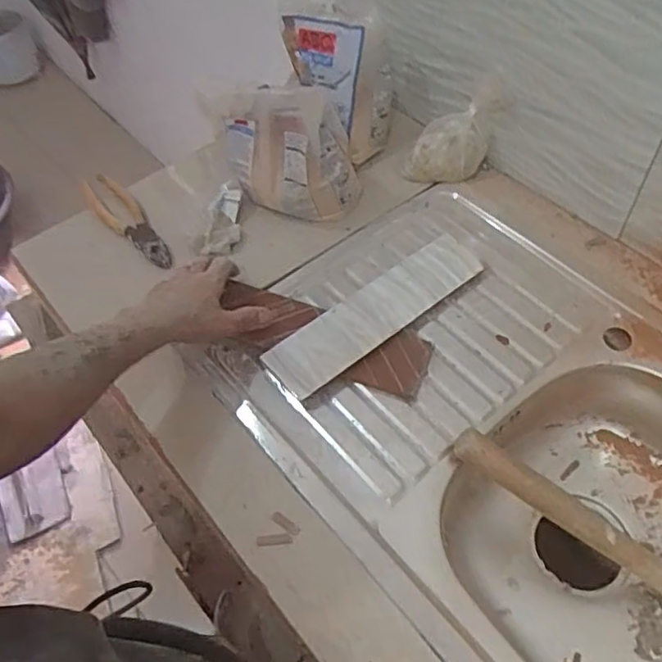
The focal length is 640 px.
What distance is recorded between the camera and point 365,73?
895 mm

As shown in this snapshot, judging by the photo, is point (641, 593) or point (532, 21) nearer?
point (641, 593)

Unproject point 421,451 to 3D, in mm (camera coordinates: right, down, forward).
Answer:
(96, 128, 676)

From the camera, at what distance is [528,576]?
712 mm

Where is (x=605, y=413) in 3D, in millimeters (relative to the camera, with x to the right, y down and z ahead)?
(339, 102, 789)

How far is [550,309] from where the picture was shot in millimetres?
767

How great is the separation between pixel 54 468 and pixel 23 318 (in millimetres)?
768

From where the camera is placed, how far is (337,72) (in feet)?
2.931

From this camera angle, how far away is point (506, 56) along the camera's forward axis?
84.4 centimetres

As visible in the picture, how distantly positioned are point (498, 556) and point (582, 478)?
151 millimetres

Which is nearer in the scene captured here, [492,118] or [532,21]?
[532,21]

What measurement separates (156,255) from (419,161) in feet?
1.285

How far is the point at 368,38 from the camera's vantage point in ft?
2.956

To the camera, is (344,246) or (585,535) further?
(344,246)

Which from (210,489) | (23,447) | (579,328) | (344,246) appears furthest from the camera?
(344,246)

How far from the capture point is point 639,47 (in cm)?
68.1

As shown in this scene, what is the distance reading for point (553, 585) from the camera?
2.332 ft

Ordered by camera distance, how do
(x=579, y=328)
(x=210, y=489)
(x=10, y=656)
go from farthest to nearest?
(x=579, y=328)
(x=210, y=489)
(x=10, y=656)

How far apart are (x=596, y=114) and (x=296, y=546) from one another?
0.604 m

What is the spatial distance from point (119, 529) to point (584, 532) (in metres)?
1.266

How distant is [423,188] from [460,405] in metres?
0.353

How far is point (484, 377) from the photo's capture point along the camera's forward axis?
71.9cm

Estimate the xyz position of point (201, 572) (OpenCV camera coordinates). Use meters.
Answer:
(-0.146, 0.272, 0.719)
